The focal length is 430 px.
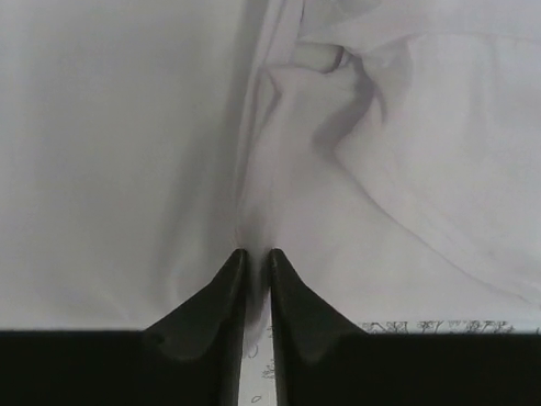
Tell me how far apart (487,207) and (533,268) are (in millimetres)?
52

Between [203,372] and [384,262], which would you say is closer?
[203,372]

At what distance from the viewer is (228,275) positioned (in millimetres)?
116

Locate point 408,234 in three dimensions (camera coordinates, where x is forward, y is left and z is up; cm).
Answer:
(21.2, -6.7, -1.5)

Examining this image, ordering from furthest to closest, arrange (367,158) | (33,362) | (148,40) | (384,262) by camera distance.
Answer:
(384,262)
(367,158)
(148,40)
(33,362)

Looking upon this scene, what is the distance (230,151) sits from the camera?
178 mm

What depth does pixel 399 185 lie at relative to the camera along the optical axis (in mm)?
200

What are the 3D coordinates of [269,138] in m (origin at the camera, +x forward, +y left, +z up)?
(0.172, 0.000, 0.026)

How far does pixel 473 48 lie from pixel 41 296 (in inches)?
8.47

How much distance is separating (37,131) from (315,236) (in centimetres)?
12.2

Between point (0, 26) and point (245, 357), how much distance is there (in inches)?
6.73

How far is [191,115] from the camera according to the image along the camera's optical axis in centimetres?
17.1

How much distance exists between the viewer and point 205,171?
0.179 metres

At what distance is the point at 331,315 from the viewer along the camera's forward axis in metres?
0.090

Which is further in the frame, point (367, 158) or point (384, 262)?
point (384, 262)

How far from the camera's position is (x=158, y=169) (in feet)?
0.569

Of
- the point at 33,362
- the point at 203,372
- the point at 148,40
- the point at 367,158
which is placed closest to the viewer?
the point at 33,362

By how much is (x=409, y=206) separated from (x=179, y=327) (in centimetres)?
15.2

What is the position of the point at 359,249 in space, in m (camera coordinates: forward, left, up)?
(0.207, -0.042, -0.022)

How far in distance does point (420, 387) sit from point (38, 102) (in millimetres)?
165

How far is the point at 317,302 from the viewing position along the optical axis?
0.097m

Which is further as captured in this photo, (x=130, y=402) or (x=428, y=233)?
(x=428, y=233)

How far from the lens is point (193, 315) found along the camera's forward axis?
8.8cm
